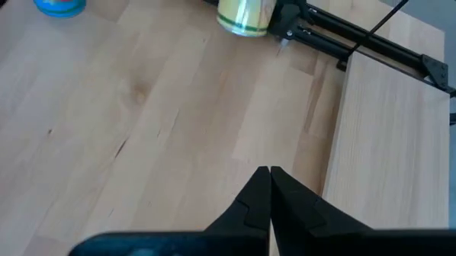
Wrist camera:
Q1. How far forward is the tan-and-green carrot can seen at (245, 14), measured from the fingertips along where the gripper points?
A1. About 212 mm

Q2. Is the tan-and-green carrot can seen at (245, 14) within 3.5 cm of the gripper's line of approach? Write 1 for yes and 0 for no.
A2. 0

